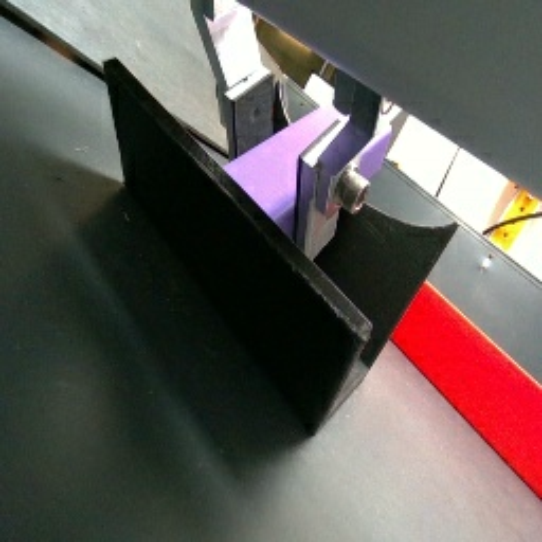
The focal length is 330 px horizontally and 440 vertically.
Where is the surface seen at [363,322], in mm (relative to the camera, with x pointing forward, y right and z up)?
(78, 23, -9)

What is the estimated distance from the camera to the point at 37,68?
200 mm

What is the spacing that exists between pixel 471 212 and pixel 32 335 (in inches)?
30.09

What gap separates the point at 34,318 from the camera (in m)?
0.072

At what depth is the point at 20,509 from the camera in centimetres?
4.8

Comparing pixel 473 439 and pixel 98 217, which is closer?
pixel 98 217

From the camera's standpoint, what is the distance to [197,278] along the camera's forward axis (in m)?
0.128

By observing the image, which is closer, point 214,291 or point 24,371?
point 24,371

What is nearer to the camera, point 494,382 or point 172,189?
point 172,189

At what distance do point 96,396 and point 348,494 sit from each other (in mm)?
75

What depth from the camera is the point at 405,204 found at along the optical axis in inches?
22.72

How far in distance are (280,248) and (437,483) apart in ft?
0.389

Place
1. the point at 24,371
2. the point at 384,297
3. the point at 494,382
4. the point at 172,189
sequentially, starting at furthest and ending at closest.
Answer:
the point at 494,382
the point at 384,297
the point at 172,189
the point at 24,371

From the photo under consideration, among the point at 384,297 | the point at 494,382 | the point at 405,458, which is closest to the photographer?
the point at 405,458

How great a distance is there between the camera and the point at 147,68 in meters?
0.334

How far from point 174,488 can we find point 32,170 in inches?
3.96

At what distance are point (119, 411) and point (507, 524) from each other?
191 millimetres

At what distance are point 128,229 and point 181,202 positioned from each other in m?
0.028

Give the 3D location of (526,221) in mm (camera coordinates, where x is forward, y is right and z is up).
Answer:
(544, 434, 62)

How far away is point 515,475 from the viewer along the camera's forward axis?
0.241 m

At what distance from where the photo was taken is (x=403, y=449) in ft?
0.483

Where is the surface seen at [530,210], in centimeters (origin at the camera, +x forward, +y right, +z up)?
(54.2, 44.0, 7.5)

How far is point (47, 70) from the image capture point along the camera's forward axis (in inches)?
8.35
